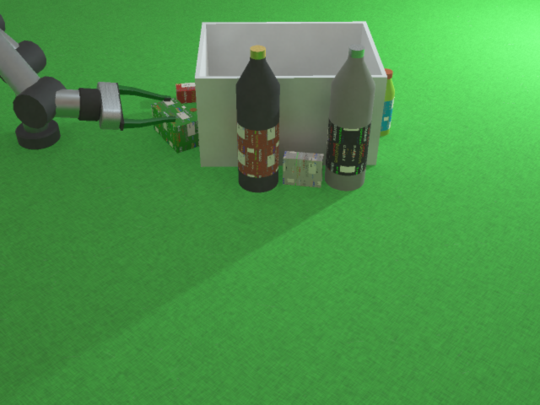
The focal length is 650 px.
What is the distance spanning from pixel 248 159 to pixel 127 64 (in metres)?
0.73

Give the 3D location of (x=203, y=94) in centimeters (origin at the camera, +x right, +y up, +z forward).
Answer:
(-13.9, 22.6, 136.2)

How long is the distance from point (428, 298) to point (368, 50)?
64.1 centimetres

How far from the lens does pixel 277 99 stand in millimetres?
1283

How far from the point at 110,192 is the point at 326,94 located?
1.668ft

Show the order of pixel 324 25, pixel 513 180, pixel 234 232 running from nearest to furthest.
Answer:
pixel 234 232, pixel 513 180, pixel 324 25

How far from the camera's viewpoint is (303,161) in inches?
54.17

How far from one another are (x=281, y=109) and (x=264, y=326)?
1.660 feet

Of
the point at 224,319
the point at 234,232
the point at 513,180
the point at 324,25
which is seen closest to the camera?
the point at 224,319

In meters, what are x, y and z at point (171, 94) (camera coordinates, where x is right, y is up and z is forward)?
(-0.265, 0.292, 1.748)

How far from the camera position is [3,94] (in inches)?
68.39

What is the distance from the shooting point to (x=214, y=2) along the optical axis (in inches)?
90.09

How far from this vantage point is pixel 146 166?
1.47 meters

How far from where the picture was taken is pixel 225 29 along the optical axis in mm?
1581

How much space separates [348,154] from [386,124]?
0.864 feet

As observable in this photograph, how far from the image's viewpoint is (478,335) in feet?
3.55

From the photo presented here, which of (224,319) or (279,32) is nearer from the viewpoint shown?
(224,319)

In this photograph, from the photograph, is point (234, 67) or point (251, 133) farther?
point (234, 67)

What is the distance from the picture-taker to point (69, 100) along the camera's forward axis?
1.28m

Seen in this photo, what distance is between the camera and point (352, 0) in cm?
231.8

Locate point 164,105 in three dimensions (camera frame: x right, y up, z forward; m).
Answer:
(-0.251, 0.231, 1.552)

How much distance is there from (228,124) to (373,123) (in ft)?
1.04
